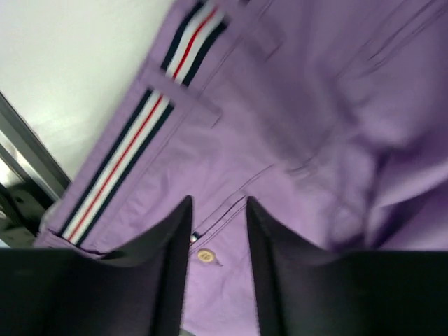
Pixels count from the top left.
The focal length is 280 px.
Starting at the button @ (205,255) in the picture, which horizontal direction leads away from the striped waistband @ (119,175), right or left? Right.
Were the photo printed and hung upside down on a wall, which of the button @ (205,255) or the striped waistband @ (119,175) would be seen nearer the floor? The striped waistband.
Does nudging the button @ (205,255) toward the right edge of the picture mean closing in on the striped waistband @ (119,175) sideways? No.
